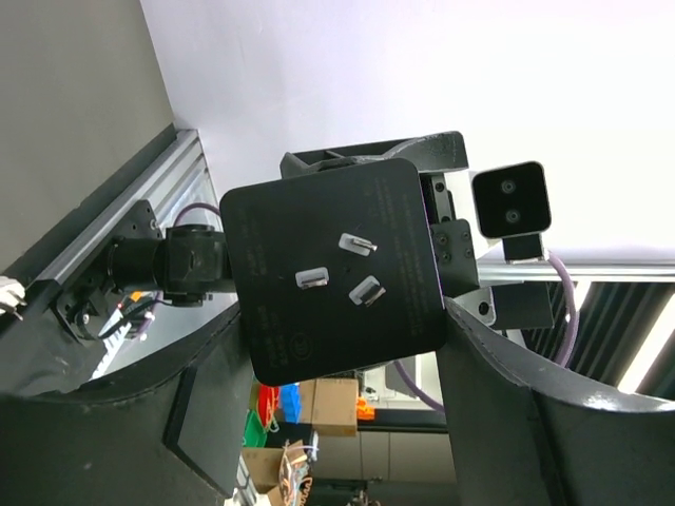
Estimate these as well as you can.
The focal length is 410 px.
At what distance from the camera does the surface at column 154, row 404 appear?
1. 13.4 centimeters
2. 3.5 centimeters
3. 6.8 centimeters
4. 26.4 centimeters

3. 6.8 centimeters

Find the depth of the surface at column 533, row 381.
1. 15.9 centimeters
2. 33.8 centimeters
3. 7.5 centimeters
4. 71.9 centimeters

3. 7.5 centimeters

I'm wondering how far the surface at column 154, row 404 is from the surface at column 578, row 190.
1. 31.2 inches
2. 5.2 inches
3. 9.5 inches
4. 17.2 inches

1. 31.2 inches

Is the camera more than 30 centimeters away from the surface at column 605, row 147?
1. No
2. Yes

2. Yes

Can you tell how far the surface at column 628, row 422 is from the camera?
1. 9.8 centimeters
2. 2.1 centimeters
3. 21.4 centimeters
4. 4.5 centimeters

4. 4.5 centimeters

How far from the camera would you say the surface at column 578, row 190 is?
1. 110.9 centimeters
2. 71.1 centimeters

2. 71.1 centimeters

